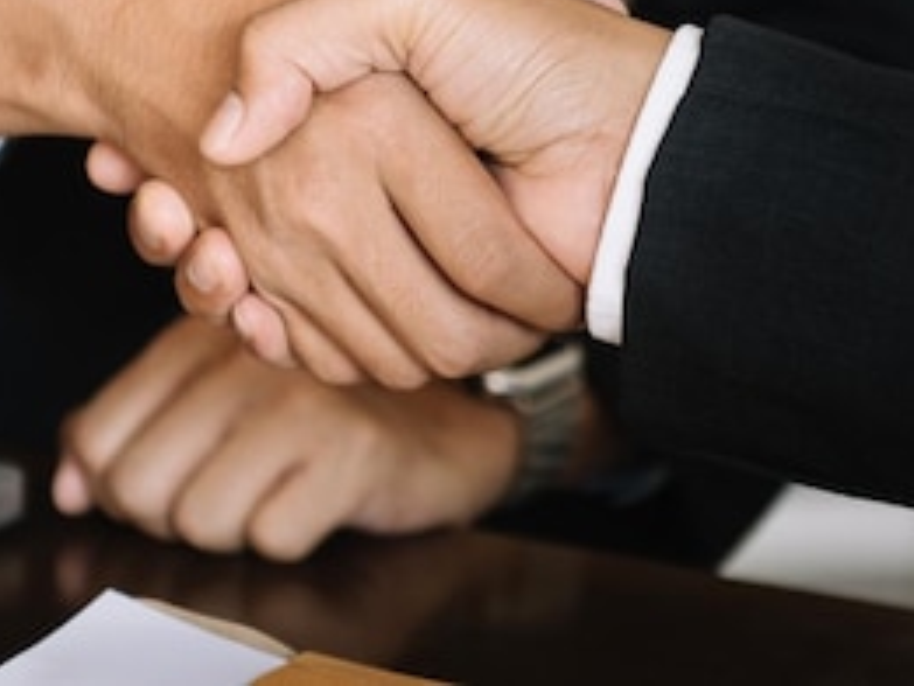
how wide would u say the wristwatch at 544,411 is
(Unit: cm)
3.8 centimetres

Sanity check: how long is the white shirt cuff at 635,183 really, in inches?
4.0 inches

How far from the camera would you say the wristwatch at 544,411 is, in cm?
165.1 centimetres

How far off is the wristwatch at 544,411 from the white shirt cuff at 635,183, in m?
0.254 metres

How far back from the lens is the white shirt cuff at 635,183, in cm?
141.6 centimetres

